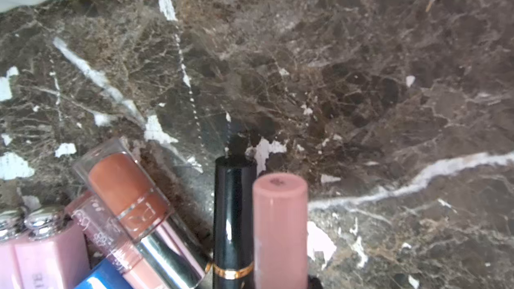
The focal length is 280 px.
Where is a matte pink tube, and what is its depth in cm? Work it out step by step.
Pixel: (279, 189)
Opposite edges: (255, 266), (307, 266)
Apparent size = 307 − 255 = 52 px
Actual size ≈ 1.5 cm
Depth = focal length × actual size / apparent size = 280 × 1.5 / 52 = 8.1 cm
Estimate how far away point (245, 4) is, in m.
0.132
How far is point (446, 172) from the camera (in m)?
0.140
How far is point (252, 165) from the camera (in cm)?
12.6
